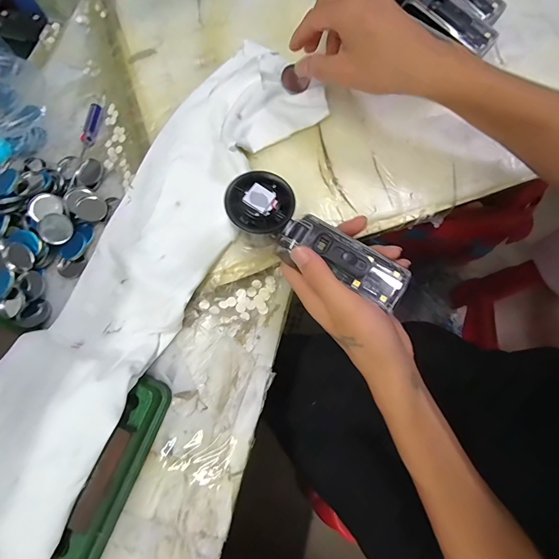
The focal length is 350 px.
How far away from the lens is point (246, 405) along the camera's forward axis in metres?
0.324

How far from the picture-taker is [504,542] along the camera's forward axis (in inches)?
10.43

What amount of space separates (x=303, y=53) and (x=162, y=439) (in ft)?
1.394

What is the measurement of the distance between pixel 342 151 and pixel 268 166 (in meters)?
0.081

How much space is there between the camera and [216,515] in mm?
301

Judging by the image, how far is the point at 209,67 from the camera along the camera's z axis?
415 millimetres

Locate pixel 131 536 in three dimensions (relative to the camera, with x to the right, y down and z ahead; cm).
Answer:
(-12.5, 21.8, 29.9)

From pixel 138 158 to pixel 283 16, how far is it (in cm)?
24.9

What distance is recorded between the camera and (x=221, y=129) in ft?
1.231

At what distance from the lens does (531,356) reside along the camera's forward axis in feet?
1.359

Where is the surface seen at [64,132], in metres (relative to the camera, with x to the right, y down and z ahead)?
(-0.258, -0.176, 0.423)

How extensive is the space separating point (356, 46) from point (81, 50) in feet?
1.209

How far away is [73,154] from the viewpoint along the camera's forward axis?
1.376 ft

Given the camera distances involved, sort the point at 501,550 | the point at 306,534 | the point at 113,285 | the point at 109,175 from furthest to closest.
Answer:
the point at 306,534 → the point at 109,175 → the point at 113,285 → the point at 501,550

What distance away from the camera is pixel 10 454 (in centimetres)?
27.3

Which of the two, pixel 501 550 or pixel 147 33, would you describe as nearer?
pixel 501 550

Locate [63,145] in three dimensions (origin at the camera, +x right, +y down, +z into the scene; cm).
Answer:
(-25.7, -15.9, 41.9)

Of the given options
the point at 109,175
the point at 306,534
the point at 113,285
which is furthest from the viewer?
the point at 306,534

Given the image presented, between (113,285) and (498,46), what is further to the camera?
(498,46)

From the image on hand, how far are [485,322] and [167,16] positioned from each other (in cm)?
91.5

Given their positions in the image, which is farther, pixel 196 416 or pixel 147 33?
pixel 147 33

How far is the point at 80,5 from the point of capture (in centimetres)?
47.8

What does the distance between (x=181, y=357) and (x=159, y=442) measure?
7.8cm
